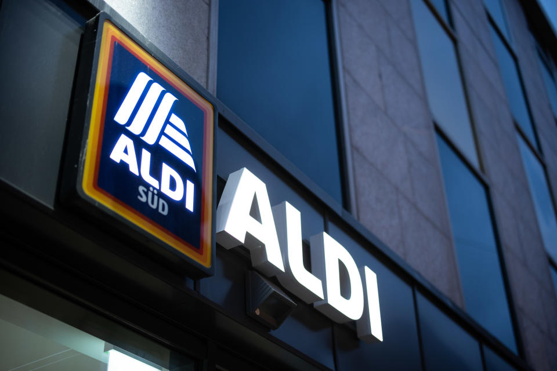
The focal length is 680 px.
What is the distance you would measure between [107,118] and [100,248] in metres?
0.93

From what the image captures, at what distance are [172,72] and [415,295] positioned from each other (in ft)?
17.0

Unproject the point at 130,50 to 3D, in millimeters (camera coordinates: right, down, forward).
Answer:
(-1194, -1087, 5473)

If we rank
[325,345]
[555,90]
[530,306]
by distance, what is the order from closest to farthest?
1. [325,345]
2. [530,306]
3. [555,90]

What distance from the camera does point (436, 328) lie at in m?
9.77

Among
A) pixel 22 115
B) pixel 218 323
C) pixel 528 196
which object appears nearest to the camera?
pixel 22 115

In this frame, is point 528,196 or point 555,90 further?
point 555,90

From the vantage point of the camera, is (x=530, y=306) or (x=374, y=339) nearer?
(x=374, y=339)

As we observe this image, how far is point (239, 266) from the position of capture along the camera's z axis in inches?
246

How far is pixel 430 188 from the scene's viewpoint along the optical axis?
12.1 metres

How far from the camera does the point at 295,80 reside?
9.33 metres

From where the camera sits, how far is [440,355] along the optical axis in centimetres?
965

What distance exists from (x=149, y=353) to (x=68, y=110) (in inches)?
78.7

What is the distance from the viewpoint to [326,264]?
7109 mm

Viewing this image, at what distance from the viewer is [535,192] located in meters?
19.1

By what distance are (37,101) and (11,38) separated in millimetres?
465

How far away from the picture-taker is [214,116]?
6.29 metres

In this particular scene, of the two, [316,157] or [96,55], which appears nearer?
[96,55]

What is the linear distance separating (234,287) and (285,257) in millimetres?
703

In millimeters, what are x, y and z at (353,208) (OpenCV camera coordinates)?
(1048, 328, 9477)

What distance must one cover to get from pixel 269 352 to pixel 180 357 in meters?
1.08

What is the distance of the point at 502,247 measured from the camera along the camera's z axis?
1423cm

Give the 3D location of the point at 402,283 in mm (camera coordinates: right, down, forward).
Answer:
(1685, 1338, 9242)
